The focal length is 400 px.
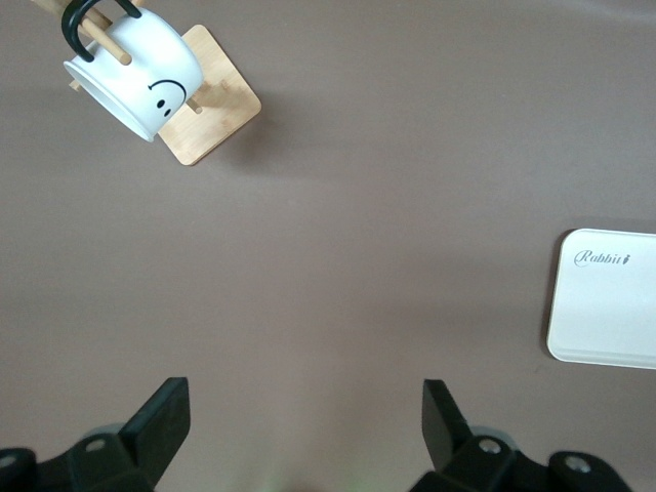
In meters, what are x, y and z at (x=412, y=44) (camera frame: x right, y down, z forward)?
(0.126, -0.319, 0.611)

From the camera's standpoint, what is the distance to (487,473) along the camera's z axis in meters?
0.093

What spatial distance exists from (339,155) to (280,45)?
0.193 meters

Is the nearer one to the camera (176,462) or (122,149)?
(122,149)

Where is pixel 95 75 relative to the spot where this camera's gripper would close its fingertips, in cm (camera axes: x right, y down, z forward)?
(-19.2, -21.3, 17.4)

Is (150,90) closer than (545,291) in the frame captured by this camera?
Yes

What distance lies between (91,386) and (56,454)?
0.485 feet

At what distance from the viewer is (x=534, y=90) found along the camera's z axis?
0.612 meters

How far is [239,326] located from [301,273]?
0.141 metres

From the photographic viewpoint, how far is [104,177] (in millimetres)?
649

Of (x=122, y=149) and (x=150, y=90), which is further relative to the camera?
(x=122, y=149)

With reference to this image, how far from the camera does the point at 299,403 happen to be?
68.3 centimetres

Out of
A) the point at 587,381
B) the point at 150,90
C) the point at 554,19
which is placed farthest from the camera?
the point at 587,381

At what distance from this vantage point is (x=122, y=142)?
0.642 meters

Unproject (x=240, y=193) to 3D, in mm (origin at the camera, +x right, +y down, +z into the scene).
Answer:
(-148, -93, 645)

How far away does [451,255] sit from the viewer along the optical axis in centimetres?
64.6

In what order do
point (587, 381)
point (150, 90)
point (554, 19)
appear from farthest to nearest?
point (587, 381)
point (554, 19)
point (150, 90)

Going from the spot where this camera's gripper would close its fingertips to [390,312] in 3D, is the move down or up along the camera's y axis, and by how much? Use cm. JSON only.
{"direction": "down", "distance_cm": 4.0}

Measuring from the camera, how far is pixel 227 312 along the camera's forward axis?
66.9 centimetres

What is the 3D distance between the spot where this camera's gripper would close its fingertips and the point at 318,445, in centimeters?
59.6

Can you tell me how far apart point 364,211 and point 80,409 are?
23.92 inches

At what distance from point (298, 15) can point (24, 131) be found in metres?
0.484

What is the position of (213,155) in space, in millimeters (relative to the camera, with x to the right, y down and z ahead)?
(-190, -153, 640)

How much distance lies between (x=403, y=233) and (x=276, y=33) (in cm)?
37.2

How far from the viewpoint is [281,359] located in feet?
2.215

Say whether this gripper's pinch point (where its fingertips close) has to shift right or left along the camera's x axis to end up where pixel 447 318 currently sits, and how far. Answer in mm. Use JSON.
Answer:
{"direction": "right", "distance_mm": 203}

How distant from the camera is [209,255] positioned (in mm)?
659
